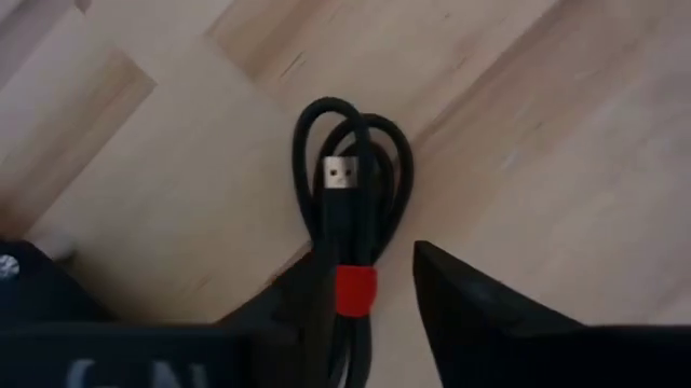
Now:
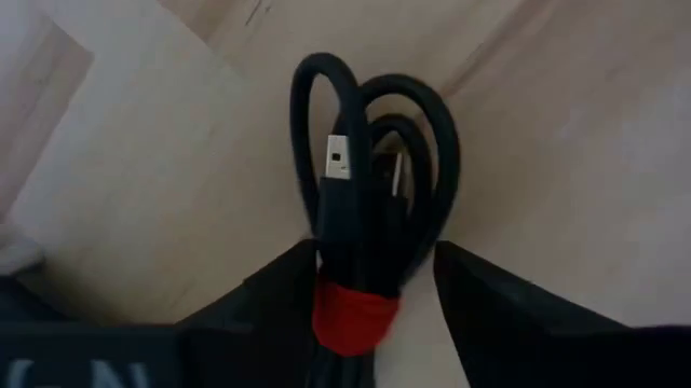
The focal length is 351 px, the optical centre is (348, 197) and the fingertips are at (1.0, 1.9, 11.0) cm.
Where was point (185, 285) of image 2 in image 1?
[201, 278]
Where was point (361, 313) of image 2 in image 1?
[356, 280]
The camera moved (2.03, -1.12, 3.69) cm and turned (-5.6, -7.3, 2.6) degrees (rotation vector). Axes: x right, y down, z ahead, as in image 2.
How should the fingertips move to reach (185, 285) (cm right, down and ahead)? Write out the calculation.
Same point in image 1: (201, 278)
Lens distortion: small
Without the rotation = (201, 278) rotated by (5.6, 7.3, -2.6) degrees = (256, 245)
Parallax in x = 256 - 185 = 71 px
Pixels from centre = 256 - 348 = -92 px
Depth = (focal length × move right - pixels from centre × move ahead) / parallax = (351 × 2.03 - (-92) × 3.69) / 71 = (712.53 - (-339.48)) / 71 = 1052.01 / 71 = 14.8 cm
Right of the camera = (x - centre x) × depth / focal length = (185 - 348) × 14.8 / 351 = -6.9 cm
Down from the camera = (y - centre y) × depth / focal length = (285 - 197) × 14.8 / 351 = 3.7 cm
Offset = (right, down, depth) - fingertips = (-6.9, 3.7, 14.8) - (1.0, 1.9, 11.0) = (-7.9, 1.8, 3.8) cm
Between the fingers? no
